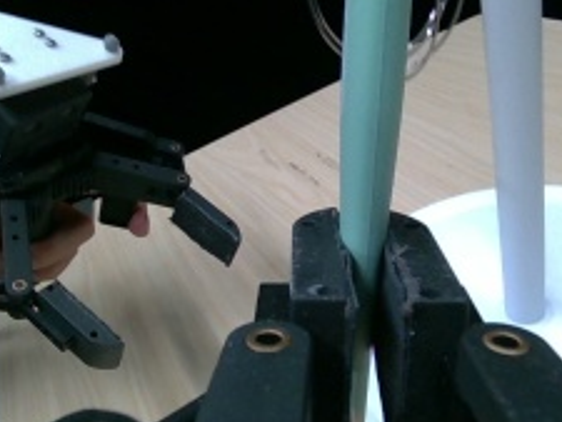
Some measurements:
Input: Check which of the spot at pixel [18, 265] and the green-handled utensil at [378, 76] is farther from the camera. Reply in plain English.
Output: The farther one is the spot at pixel [18, 265].
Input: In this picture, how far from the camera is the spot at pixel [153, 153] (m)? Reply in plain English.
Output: That's 0.288 metres.
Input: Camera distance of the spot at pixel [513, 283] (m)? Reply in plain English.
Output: That's 0.246 metres.
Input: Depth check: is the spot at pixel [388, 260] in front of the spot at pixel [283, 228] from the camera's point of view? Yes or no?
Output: yes
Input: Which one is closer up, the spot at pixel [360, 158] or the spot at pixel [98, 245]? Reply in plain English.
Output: I'd say the spot at pixel [360, 158].
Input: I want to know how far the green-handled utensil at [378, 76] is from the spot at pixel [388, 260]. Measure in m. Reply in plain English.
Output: Somewhere around 0.027 metres.
